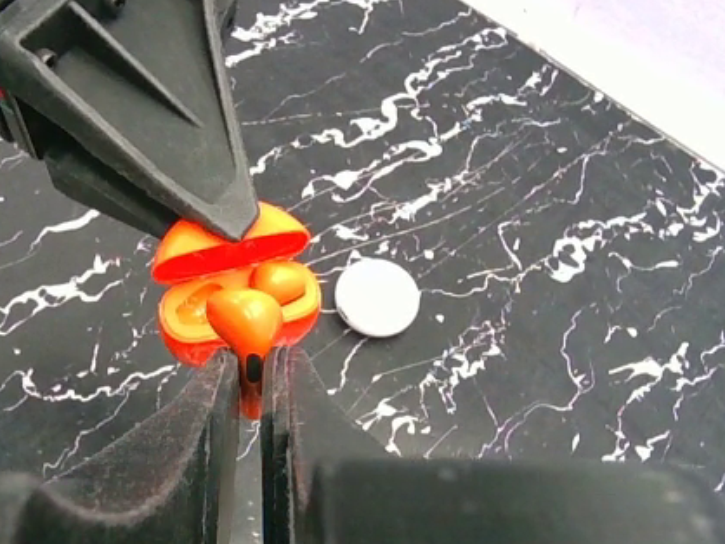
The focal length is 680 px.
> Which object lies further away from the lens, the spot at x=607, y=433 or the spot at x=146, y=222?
the spot at x=607, y=433
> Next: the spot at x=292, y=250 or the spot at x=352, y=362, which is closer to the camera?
the spot at x=292, y=250
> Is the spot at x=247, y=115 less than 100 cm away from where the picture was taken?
yes
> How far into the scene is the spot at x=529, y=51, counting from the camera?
approx. 61.7 cm
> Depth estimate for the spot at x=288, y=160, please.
approx. 47.5 cm
